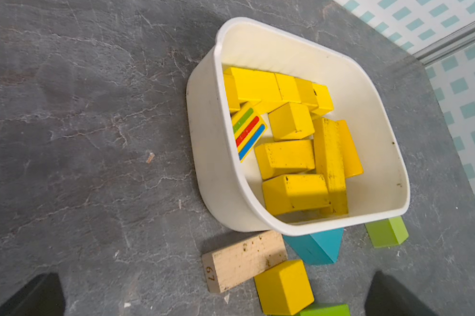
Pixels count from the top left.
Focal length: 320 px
Operator: Q: fingertip offset to the white bin at (x=253, y=46) in gripper frame? Give it in cm.
Robot: right: 3.9, then up: 0.6, then forward: 22.7
Operator: Left or right of the claw is the small yellow block at (x=285, y=290)?
Robot: right
Operator: Compute the distance along the gripper's forward axis from the finger tips to the small yellow block at (x=285, y=290). Give it in cm.
Robot: 9.0
